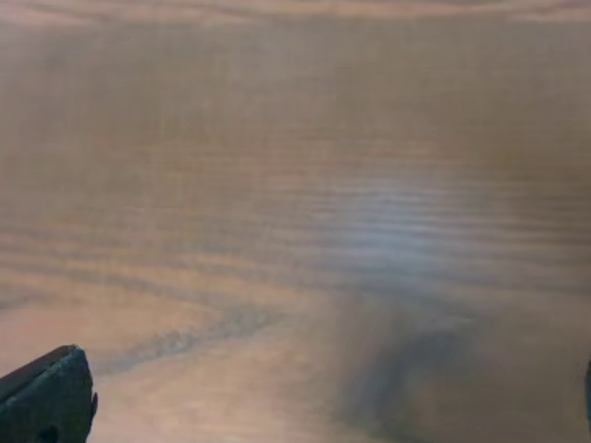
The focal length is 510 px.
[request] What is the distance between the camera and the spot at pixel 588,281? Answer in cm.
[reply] Its depth is about 20.3 cm.
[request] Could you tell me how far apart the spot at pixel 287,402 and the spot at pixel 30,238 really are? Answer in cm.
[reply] Somewhere around 14.8 cm.
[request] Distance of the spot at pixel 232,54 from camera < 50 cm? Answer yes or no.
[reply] Yes.
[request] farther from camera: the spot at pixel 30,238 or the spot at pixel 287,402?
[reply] The more distant is the spot at pixel 30,238.
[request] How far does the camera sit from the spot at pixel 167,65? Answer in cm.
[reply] About 29.7 cm.
